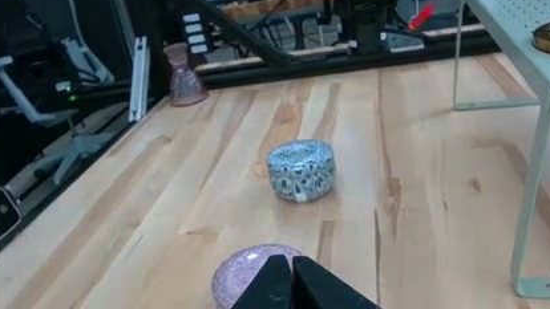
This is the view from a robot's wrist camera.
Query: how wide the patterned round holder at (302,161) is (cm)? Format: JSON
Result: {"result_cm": 5.9}
